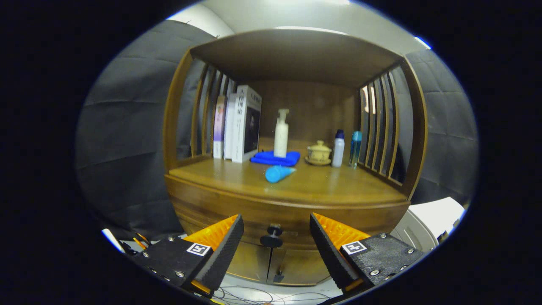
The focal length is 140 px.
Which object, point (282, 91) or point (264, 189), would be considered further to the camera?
point (282, 91)

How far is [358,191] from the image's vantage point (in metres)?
0.231

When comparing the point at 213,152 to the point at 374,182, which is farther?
the point at 213,152

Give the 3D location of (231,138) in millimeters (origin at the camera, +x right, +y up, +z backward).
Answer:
(-130, 67, -399)

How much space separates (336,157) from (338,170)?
0.054 m

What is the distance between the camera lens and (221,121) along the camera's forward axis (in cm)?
39.9

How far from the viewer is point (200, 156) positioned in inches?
14.79

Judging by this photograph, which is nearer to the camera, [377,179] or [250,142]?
[377,179]

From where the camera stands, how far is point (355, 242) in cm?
6.6

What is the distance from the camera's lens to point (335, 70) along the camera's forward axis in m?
0.324

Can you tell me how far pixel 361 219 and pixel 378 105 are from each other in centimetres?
37.7

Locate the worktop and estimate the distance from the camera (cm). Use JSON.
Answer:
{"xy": [322, 184], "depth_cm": 27.1}

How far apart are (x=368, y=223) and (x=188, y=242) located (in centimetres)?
27.5

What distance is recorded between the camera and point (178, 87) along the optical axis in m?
0.222

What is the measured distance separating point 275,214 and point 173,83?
0.378 meters

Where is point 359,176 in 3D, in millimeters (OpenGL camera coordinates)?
(229, -58, -323)

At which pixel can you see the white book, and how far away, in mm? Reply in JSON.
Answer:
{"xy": [247, 123], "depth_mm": 399}

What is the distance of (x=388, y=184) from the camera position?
0.252 metres

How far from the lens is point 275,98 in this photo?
1.680ft
